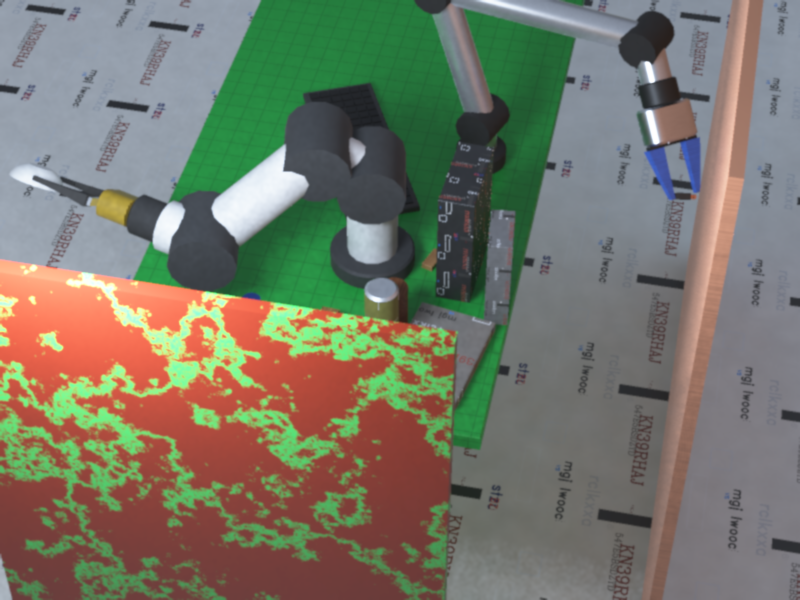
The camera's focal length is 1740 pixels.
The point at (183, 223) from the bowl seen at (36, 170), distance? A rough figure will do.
0.3 metres
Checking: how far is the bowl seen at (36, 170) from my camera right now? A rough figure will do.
2.8 metres
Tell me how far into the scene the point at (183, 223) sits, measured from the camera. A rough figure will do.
2.7 metres
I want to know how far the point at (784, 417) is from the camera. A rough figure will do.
3.8 metres
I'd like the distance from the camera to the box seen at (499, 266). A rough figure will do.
2.7 metres
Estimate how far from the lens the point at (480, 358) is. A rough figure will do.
2.8 metres
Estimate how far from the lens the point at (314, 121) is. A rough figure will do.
2.7 metres
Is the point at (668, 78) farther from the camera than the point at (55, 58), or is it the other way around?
The point at (55, 58)
